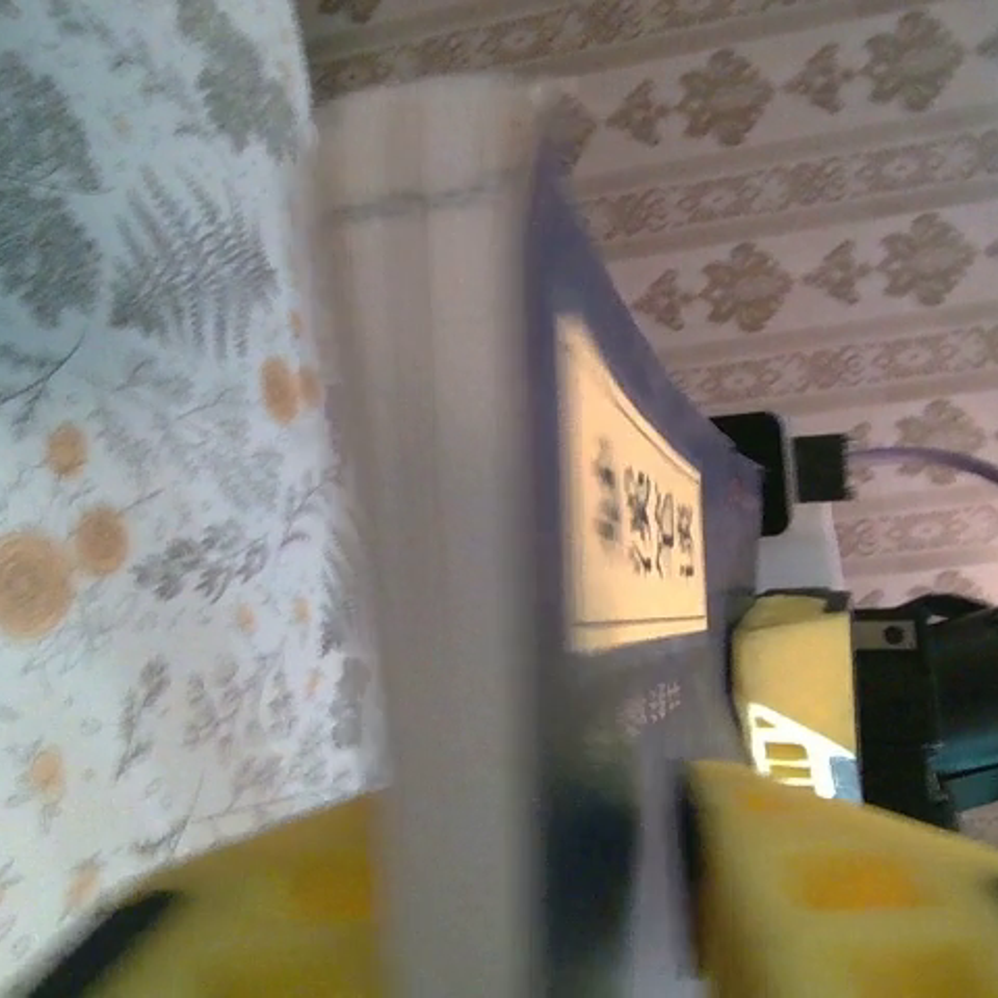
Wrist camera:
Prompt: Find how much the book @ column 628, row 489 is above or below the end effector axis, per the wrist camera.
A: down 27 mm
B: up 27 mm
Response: B

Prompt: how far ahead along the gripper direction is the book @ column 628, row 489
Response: 27 mm

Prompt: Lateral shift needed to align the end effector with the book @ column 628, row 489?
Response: right 5 mm

